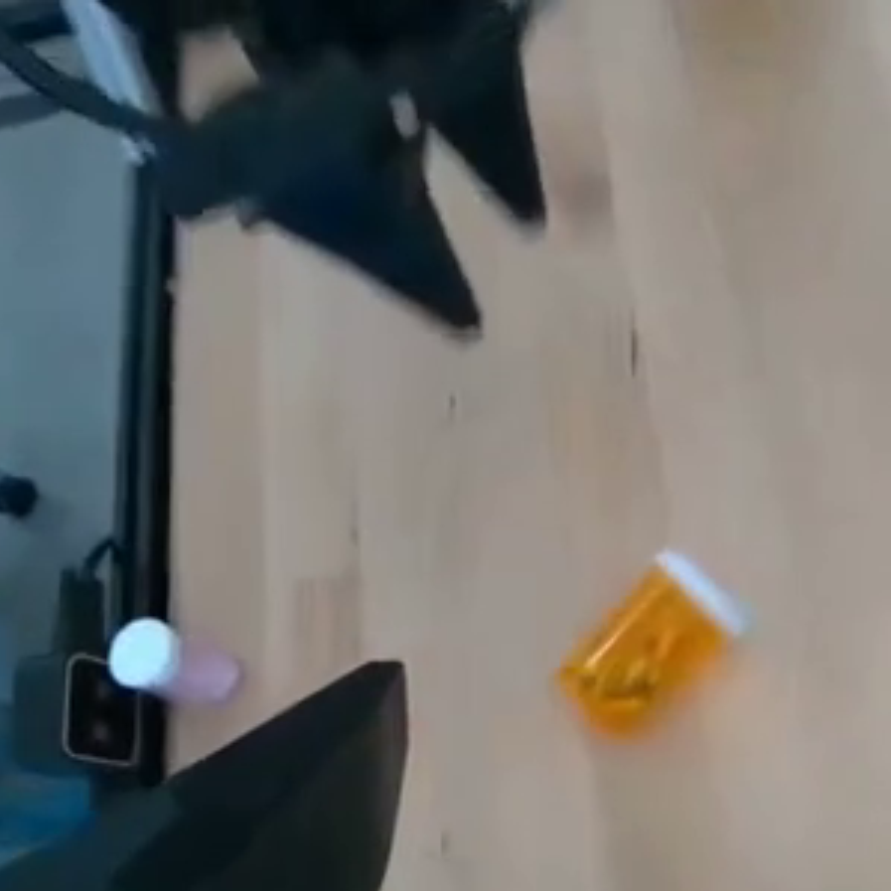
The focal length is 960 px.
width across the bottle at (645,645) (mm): 46
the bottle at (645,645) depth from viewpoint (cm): 38.5
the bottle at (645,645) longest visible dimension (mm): 78
